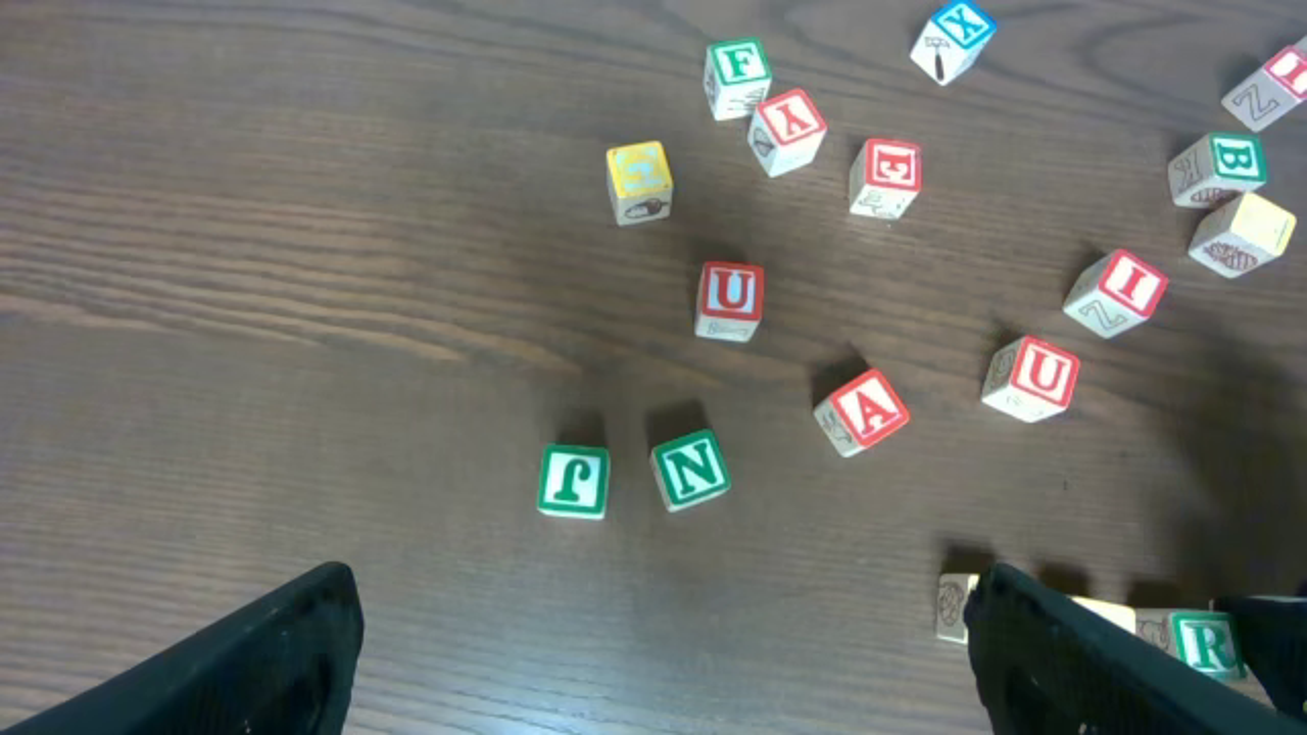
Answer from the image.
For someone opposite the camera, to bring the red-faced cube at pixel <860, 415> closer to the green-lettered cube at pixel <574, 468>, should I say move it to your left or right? Right.
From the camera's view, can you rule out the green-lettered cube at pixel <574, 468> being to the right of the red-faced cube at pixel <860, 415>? Yes.
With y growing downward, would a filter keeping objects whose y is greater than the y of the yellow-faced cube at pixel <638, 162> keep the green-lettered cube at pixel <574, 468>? Yes.
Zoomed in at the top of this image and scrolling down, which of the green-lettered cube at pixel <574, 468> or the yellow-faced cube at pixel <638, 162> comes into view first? The yellow-faced cube.
